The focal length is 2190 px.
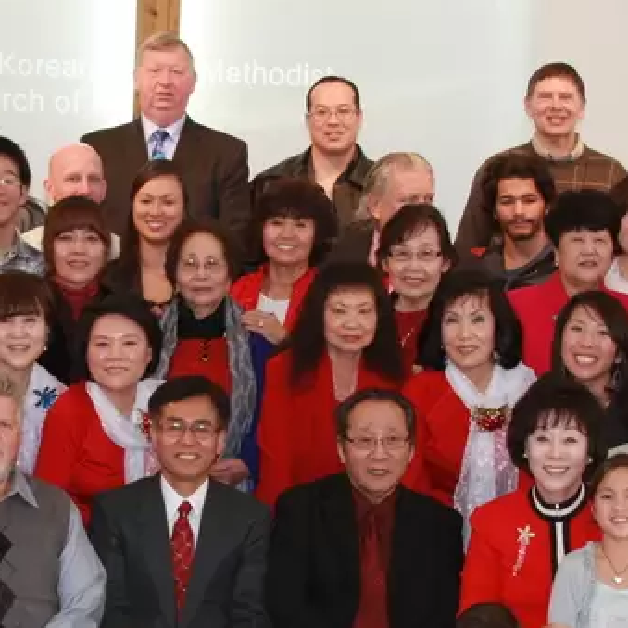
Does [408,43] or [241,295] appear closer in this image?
[241,295]

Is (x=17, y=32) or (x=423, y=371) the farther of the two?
(x=17, y=32)

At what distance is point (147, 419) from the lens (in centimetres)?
504

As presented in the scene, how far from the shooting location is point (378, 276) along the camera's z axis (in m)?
5.19

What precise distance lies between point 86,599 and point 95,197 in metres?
1.45

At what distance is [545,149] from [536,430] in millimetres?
1697

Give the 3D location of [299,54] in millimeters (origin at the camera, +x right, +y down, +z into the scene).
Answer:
(-55, -942, 7994)

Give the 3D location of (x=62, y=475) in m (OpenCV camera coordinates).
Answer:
(-0.59, 0.37, 5.07)

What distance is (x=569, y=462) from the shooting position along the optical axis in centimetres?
472

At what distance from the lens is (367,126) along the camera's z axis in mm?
8030

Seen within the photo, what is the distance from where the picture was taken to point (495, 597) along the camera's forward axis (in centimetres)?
476

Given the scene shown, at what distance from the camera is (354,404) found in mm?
4877

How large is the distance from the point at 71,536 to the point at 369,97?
356 centimetres

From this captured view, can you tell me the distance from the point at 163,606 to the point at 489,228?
170 centimetres

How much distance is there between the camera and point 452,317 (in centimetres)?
513

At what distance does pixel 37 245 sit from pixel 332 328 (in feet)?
3.66

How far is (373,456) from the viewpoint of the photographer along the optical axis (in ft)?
15.9

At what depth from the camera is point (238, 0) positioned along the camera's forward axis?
7.98 meters

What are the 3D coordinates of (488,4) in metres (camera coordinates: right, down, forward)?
(0.64, -1.13, 8.12)

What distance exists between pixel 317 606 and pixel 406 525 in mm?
267

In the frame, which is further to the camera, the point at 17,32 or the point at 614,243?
the point at 17,32
